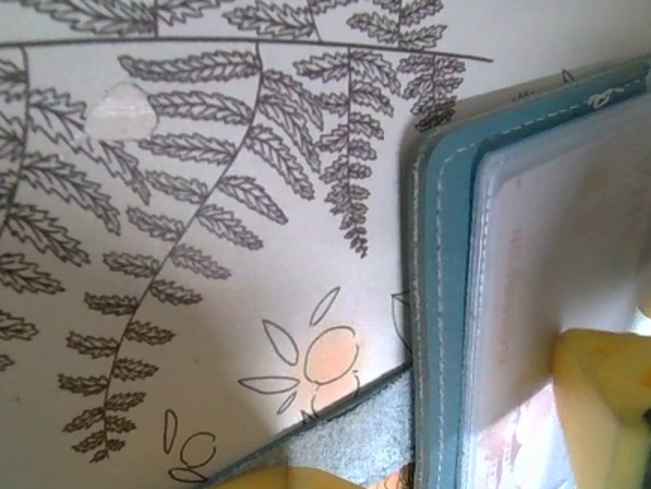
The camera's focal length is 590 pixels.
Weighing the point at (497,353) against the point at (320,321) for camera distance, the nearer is the point at (320,321).
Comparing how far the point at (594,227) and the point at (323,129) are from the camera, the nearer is the point at (323,129).
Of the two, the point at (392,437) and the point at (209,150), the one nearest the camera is the point at (209,150).
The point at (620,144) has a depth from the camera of 11 centimetres.
